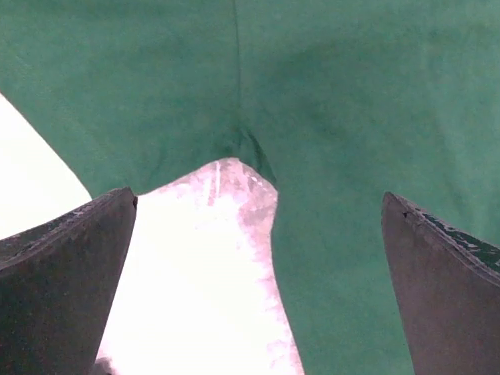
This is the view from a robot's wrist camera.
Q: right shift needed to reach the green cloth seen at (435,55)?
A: yep
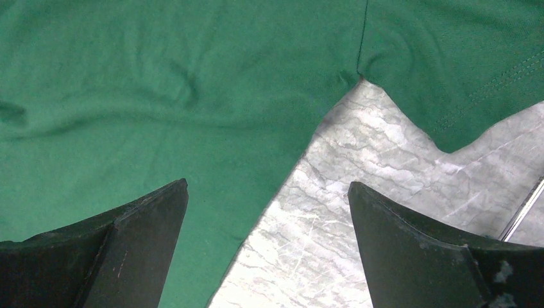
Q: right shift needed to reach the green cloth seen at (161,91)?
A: nope
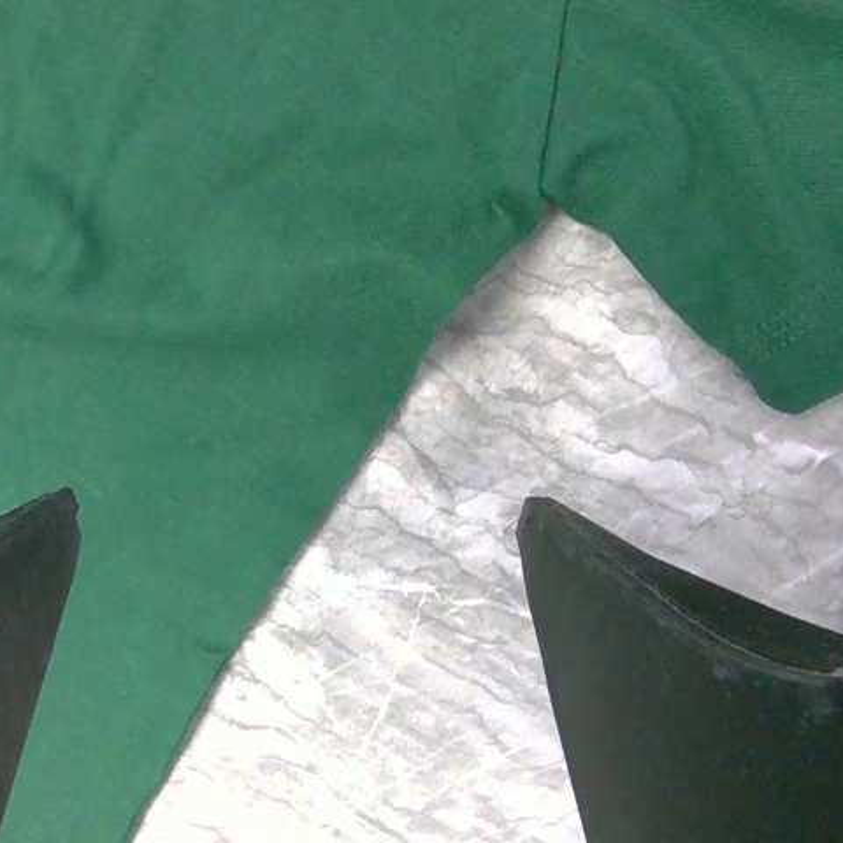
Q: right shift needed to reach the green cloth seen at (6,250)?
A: nope
